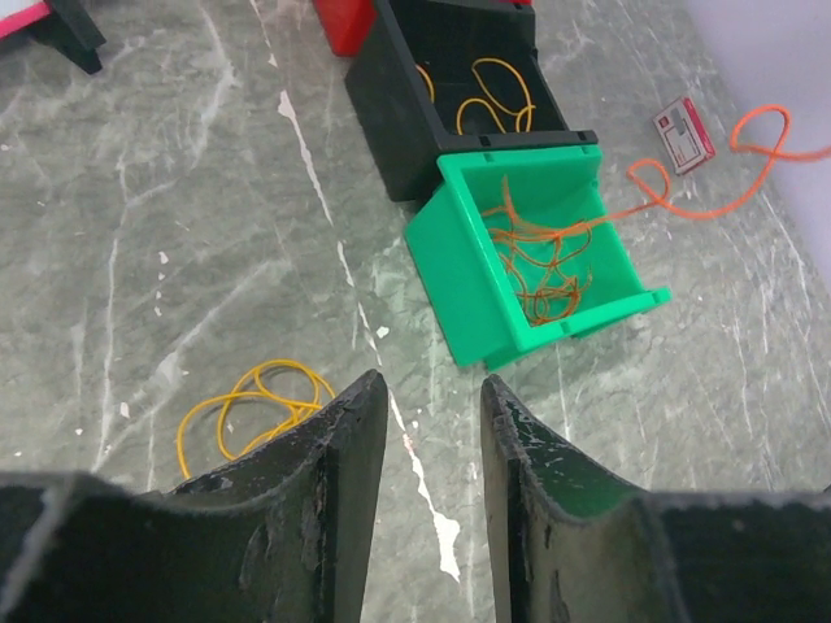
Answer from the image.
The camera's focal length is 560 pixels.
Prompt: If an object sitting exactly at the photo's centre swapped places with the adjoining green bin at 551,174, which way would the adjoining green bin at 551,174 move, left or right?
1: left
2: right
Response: 1

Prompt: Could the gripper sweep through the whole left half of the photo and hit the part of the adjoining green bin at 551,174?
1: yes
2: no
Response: 2

